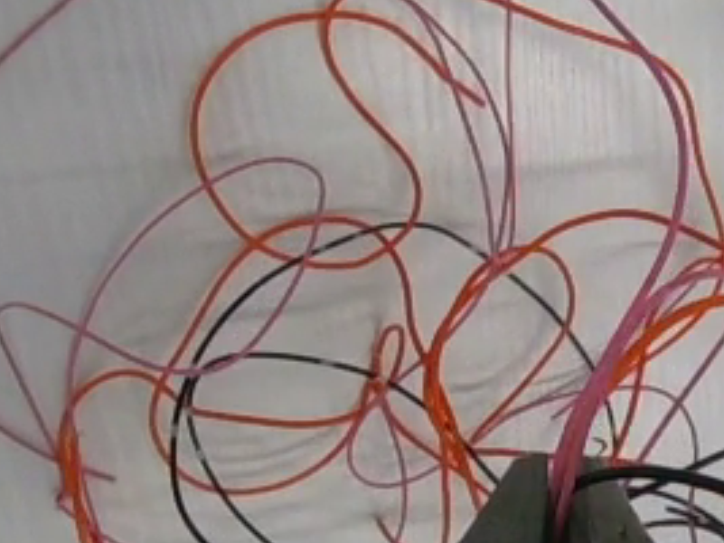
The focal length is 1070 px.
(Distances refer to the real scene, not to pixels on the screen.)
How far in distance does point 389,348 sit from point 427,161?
54 mm

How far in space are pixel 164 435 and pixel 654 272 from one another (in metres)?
0.149

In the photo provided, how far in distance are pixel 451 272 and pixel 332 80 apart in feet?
0.202

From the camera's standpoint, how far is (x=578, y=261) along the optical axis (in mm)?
306

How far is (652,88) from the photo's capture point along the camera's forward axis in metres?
0.298

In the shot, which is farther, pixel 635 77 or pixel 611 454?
pixel 611 454

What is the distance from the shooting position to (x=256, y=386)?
306 millimetres

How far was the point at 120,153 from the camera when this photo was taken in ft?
0.952

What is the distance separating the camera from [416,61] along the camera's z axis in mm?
291

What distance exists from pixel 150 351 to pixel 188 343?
0.40 inches

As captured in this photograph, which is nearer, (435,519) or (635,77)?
(635,77)

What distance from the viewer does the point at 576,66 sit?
0.295m

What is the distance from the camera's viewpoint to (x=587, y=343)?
1.024 ft

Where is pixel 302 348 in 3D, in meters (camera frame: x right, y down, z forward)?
(-0.018, 0.022, 0.305)

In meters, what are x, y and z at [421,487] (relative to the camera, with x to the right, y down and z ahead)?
(0.016, 0.065, 0.318)

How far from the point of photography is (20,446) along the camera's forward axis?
304 mm
